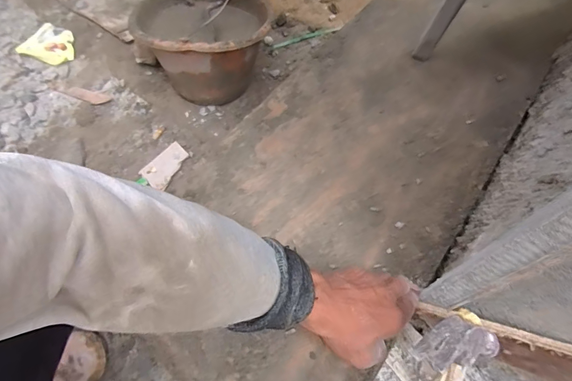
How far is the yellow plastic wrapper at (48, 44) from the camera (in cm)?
87.2
